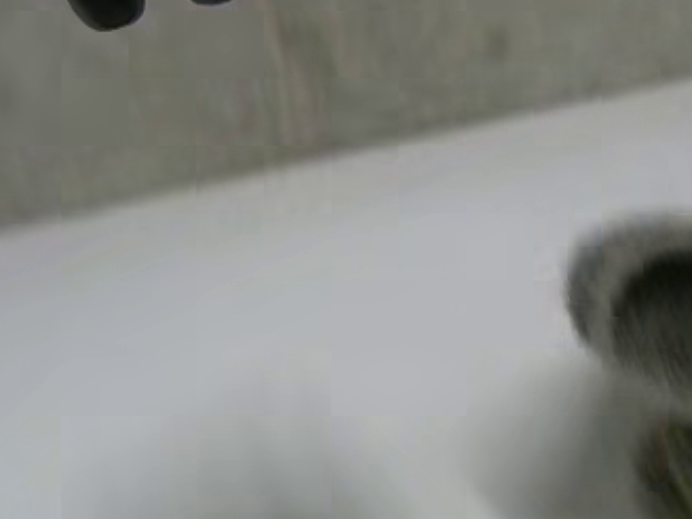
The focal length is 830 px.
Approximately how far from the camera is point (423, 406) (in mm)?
376

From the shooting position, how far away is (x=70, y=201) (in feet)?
2.32

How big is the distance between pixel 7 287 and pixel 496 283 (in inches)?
12.77

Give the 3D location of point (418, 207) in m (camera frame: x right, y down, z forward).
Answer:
(0.054, -0.037, 0.600)

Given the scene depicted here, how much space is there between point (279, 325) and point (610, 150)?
0.33m

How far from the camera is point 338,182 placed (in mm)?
689

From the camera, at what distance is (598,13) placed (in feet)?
2.57

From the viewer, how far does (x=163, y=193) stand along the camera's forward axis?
2.376 ft

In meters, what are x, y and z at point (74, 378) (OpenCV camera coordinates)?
(-0.135, 0.060, 0.442)

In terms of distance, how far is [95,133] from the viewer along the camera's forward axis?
695mm

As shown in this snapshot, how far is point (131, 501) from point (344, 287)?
19.2 cm

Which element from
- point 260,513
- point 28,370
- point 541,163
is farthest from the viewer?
point 541,163

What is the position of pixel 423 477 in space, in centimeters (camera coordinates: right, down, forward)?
(3.2, 8.8, 33.5)

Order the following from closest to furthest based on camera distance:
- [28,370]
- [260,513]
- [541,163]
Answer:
[260,513] < [28,370] < [541,163]

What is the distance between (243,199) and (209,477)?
0.36 m

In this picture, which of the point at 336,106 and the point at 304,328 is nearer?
the point at 304,328

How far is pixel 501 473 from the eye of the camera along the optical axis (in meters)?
0.33

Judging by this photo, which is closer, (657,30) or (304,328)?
(304,328)

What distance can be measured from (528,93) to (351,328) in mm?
430

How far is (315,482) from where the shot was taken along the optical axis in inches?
13.54

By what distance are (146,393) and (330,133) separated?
0.38 m

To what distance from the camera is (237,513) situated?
332mm
